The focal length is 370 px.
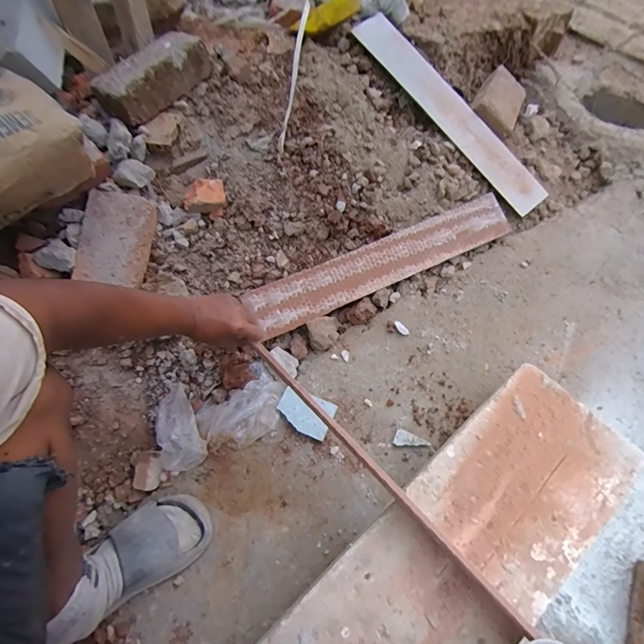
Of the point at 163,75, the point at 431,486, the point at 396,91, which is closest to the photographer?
the point at 431,486

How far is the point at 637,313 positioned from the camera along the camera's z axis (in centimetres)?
74.3

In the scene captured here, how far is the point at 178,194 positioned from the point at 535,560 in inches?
32.81

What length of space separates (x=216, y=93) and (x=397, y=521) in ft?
2.689

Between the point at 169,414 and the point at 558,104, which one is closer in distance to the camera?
the point at 169,414

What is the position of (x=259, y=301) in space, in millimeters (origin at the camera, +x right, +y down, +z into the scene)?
(-122, -39, 729)

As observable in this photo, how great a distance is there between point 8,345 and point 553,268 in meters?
0.910

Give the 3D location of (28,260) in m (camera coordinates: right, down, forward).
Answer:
(-0.481, -0.101, 0.613)

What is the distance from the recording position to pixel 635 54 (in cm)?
108.8

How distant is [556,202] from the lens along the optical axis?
90.8 centimetres

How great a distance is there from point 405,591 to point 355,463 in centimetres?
20.3

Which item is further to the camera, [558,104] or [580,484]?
[558,104]

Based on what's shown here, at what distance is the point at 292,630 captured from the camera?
0.448 metres

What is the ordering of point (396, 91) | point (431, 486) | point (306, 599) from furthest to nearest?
point (396, 91) > point (431, 486) > point (306, 599)

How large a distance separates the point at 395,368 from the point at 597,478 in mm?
337

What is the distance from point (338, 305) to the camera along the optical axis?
752 millimetres

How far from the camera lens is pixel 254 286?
0.755m

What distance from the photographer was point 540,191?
0.858m

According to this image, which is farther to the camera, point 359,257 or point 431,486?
point 359,257

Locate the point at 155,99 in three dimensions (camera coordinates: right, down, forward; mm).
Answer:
(-315, -419, 705)

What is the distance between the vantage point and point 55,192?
1.861 feet

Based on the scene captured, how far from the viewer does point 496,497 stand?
504mm

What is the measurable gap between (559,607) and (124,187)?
968 mm
